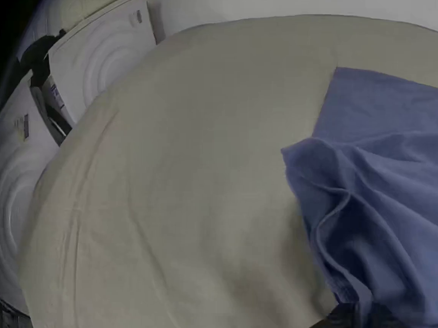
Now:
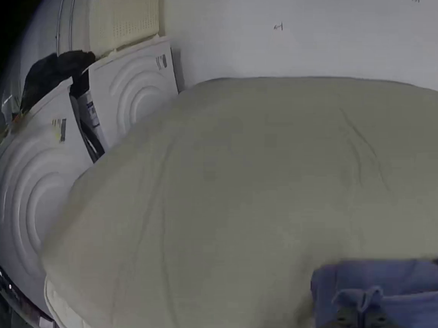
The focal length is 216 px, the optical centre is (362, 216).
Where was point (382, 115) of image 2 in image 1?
[391, 62]
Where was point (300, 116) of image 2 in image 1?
[266, 62]
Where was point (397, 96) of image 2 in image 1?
[417, 41]
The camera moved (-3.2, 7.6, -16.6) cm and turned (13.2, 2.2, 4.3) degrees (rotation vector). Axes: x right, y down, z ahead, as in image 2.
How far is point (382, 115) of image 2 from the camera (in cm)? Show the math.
In image 1: (391, 62)
Lens distortion: too large to triangulate
Estimated depth ≈ 53.6 cm
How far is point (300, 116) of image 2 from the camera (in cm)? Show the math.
In image 1: (266, 62)
Lens distortion: too large to triangulate
Estimated depth ≈ 48.1 cm
